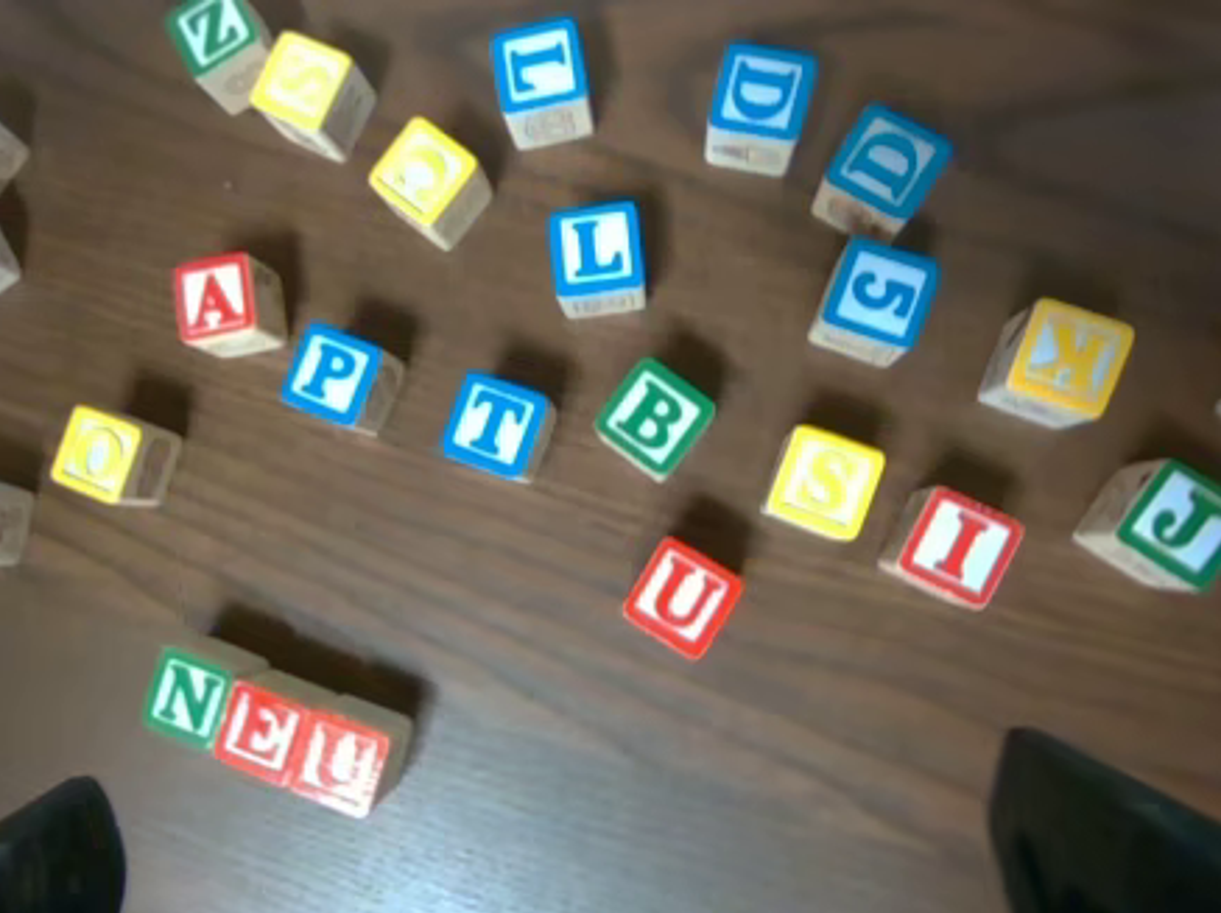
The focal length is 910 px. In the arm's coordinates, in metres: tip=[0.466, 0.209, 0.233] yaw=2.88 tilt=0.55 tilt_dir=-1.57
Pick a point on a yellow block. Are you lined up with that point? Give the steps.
Yellow block: at (828, 473)
Going straight down, the gripper lands at: (631, 660)
Gap right in the picture ≈ 0.065 m
Gap up in the picture ≈ 0.063 m
Picture right, in the arm's axes = (cos(yaw), sin(yaw)) = (cos(2.88), sin(2.88)) = (-0.966, 0.259)
Picture up, in the arm's axes = (-sin(yaw), cos(yaw)) = (-0.259, -0.966)
Move = gap right × picture right + gap up × picture up = 0.065 × (-0.966, 0.259) + 0.063 × (-0.259, -0.966) = (-0.079, -0.044) m
Target = tip + move = (0.466, 0.209) + (-0.079, -0.044) = (0.387, 0.165) m
Distance to move = √((-0.079)² + (-0.044)²) = 0.090 m
Lined up (within 0.02 m)? 0.090 ≥ 0.02, so no
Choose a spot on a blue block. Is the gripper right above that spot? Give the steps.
Blue block: at (889, 157)
Going straight down, the gripper lands at: (631, 660)
Gap right in the picture ≈ 0.086 m
Gap up in the picture ≈ 0.165 m
Picture right, in the arm's axes = (cos(yaw), sin(yaw)) = (cos(2.88), sin(2.88)) = (-0.966, 0.259)
Picture up, in the arm's axes = (-sin(yaw), cos(yaw)) = (-0.259, -0.966)
Move = gap right × picture right + gap up × picture up = 0.086 × (-0.966, 0.259) + 0.165 × (-0.259, -0.966) = (-0.126, -0.137) m
Target = tip + move = (0.466, 0.209) + (-0.126, -0.137) = (0.340, 0.072) m
Distance to move = √((-0.126)² + (-0.137)²) = 0.186 m
Lined up (within 0.02 m)? 0.186 ≥ 0.02, so no
